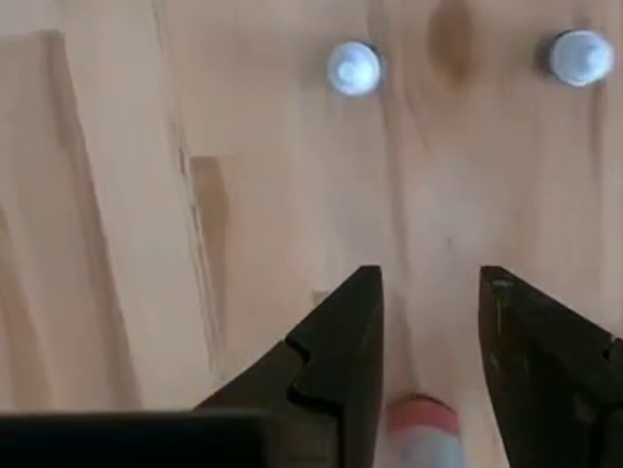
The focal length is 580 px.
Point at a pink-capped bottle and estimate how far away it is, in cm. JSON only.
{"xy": [422, 447], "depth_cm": 22.7}
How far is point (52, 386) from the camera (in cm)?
27.0
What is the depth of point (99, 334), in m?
0.26
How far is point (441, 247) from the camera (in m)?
0.24
